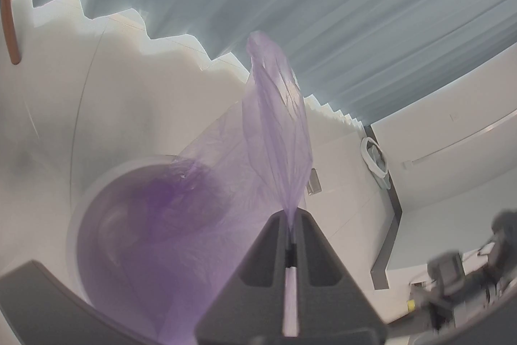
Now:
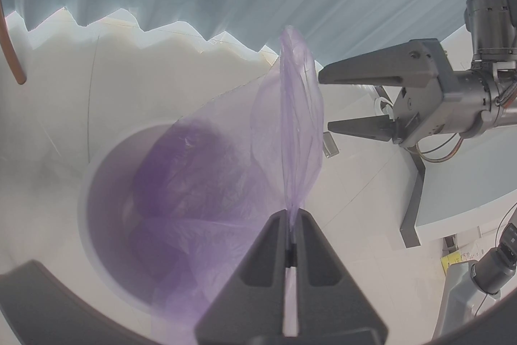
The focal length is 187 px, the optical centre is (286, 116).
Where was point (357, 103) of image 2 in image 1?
[343, 139]
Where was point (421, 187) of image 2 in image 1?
[396, 230]
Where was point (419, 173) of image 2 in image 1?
[396, 217]
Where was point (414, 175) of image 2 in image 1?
[389, 218]
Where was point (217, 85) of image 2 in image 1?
[214, 108]
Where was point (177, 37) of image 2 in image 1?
[182, 50]
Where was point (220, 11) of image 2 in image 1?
[230, 34]
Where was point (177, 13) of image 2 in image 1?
[188, 26]
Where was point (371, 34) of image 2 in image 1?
[369, 78]
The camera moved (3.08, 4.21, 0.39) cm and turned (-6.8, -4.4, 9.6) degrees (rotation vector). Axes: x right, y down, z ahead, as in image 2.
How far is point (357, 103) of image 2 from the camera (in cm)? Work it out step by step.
Match in image 1: (343, 139)
Lens distortion: small
Corrected for the turn = (343, 139) rotated by (6.8, 4.4, -9.6) degrees = (360, 106)
Shift in x = 360 − 357 = 3 px, too small to triangulate
Depth ≈ 137.7 cm
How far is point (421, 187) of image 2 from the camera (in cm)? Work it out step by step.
Match in image 1: (396, 230)
Lens distortion: too large to triangulate
Depth ≈ 131.9 cm
